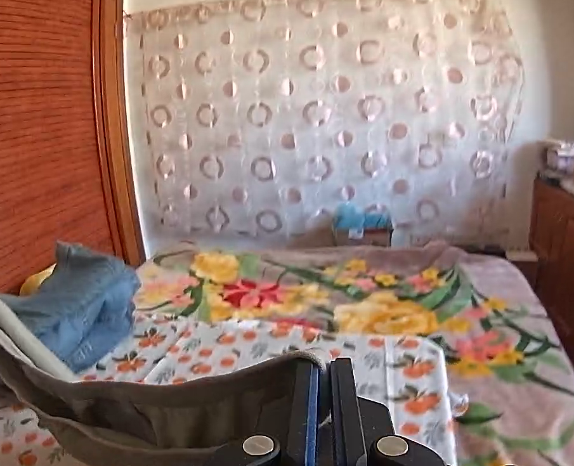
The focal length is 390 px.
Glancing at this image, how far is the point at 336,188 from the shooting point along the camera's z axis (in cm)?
222.8

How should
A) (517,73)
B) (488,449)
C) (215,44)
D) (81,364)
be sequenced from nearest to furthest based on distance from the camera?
(81,364)
(488,449)
(517,73)
(215,44)

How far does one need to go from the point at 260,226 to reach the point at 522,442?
1.936 meters

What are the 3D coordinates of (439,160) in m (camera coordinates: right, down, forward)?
(0.832, -0.413, 2.035)

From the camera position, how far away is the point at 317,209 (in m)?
2.282

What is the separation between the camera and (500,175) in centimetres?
196.4

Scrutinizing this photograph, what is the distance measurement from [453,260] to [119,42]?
89.99 inches

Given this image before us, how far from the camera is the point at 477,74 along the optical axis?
1839 millimetres

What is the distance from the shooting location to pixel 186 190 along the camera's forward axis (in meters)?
2.403

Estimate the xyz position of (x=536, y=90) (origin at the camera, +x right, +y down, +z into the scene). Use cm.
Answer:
(137.7, -84.2, 178.5)

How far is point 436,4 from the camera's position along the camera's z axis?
177.8 centimetres

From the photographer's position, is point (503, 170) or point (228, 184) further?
point (228, 184)

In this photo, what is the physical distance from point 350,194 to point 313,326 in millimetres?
1227

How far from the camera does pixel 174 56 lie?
7.111ft

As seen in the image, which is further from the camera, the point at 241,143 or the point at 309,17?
the point at 241,143

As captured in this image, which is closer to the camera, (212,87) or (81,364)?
(81,364)

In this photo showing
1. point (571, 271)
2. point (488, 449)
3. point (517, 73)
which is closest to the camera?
point (488, 449)

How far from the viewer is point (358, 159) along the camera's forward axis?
2.152m

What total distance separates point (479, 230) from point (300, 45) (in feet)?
4.786

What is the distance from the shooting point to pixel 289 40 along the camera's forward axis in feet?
6.627

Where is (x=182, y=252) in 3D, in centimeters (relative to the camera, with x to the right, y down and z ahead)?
(-45.9, 8.1, 168.9)

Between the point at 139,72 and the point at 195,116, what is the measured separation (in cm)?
51.0

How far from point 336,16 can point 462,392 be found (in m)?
1.946
